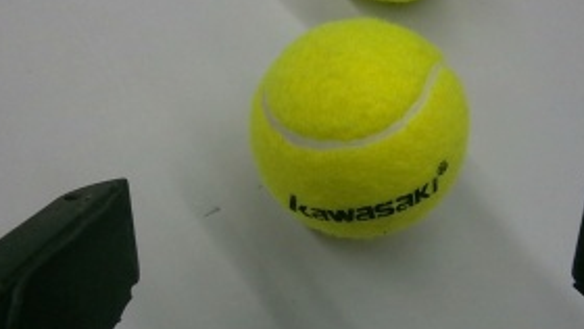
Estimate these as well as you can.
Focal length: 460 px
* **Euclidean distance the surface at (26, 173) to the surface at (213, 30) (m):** 0.091
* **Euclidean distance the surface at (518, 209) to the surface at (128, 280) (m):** 0.148
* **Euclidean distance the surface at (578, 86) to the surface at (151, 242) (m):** 0.196
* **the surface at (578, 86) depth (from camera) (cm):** 20.1
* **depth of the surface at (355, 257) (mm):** 161
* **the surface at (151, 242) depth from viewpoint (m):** 0.157
